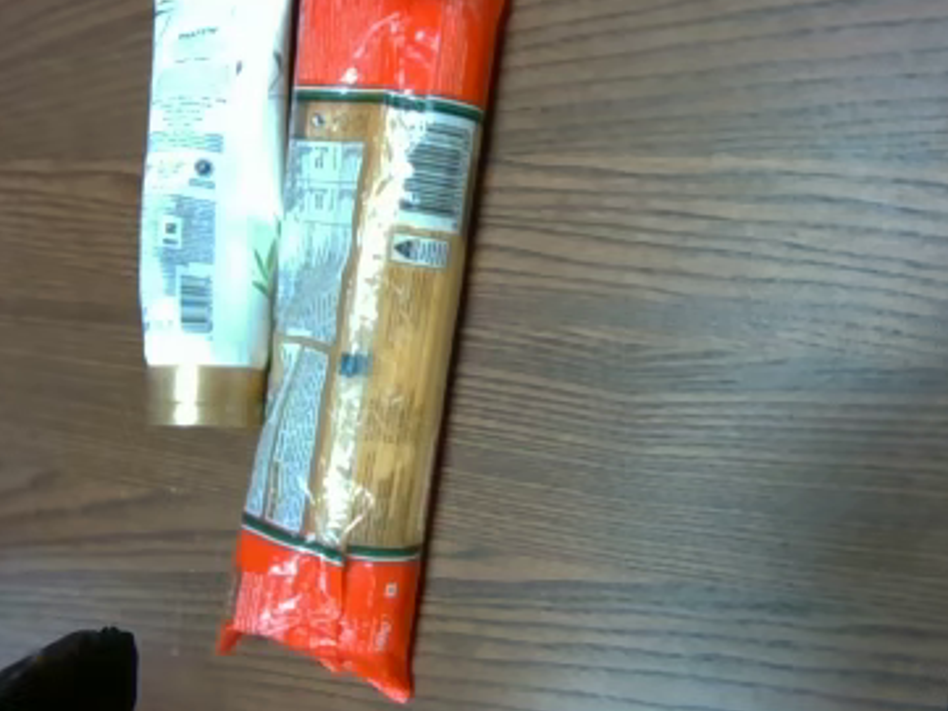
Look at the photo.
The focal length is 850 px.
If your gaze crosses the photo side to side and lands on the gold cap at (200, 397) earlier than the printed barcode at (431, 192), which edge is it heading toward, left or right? right
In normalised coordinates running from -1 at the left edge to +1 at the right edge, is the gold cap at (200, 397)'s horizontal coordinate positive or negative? negative
